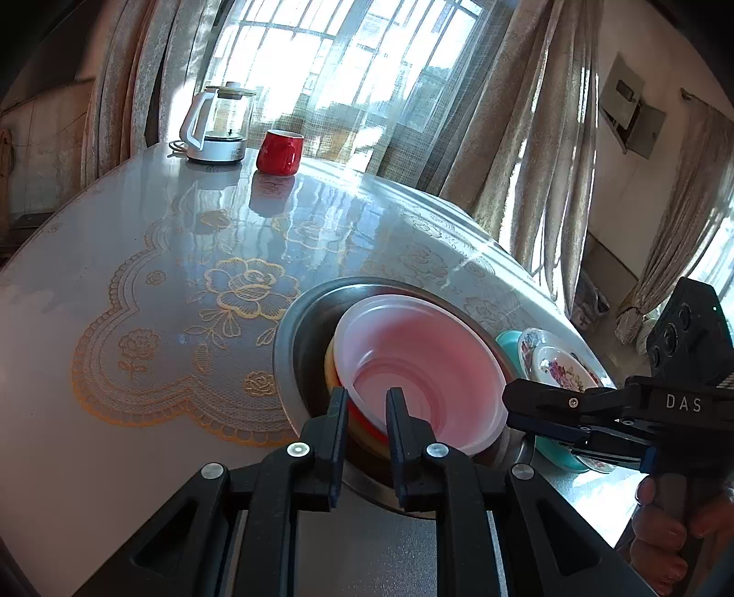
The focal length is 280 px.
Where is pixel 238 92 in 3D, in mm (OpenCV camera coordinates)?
(-248, -448, 376)

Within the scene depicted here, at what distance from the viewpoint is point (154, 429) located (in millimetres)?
121

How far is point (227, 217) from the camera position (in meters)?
0.315

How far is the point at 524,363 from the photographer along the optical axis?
0.788 ft

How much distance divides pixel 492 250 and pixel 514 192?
17.71 inches

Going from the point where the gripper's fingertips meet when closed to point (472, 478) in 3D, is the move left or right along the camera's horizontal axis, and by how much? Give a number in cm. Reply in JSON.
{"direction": "right", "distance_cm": 2.9}

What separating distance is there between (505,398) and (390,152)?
43.88 inches

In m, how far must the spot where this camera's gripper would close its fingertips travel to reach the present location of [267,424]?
0.071

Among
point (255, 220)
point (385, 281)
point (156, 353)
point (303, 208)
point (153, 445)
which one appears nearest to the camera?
point (153, 445)

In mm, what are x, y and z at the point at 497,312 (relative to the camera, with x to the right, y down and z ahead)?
(198, -13, 389)

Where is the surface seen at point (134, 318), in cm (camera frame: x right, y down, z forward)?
(-17.8, -0.2, 16.5)

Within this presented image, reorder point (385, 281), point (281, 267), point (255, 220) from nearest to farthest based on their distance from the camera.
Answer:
point (385, 281) < point (281, 267) < point (255, 220)

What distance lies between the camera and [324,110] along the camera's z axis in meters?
0.812

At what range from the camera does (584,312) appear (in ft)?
5.522

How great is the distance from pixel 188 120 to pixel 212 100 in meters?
0.061

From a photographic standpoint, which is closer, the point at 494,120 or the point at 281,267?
the point at 281,267

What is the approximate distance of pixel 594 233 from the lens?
165.2cm

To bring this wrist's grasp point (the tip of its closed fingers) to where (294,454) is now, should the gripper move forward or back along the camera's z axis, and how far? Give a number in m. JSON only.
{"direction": "back", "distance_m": 0.056}

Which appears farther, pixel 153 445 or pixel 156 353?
pixel 156 353

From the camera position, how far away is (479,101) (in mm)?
755

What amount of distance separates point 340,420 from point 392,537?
9.9 cm

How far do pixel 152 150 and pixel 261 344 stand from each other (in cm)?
64.3

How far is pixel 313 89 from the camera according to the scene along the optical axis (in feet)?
2.471

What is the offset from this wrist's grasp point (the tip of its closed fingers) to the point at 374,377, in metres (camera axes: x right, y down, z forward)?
(0.006, 0.003, 0.054)

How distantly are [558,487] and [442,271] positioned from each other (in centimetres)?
33.6

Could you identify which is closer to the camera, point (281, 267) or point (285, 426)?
point (285, 426)

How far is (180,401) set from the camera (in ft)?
0.466
